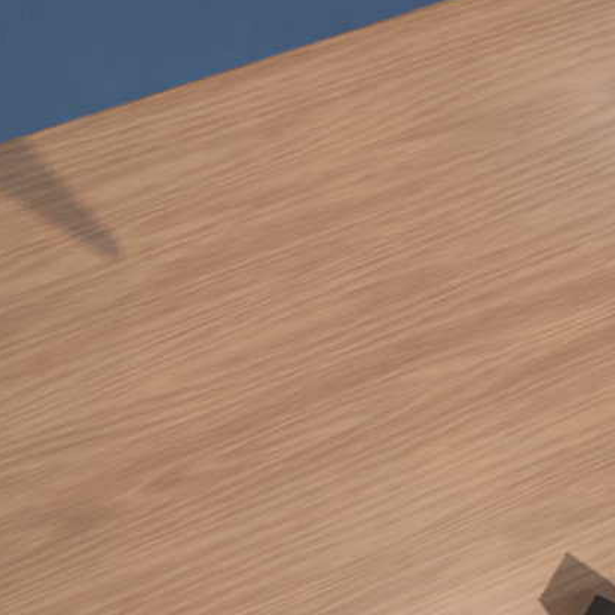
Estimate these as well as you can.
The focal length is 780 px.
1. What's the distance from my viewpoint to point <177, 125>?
The depth is 14.6 inches.
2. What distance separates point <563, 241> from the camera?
15.0 inches, roughly.
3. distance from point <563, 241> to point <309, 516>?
It's about 7.1 inches.
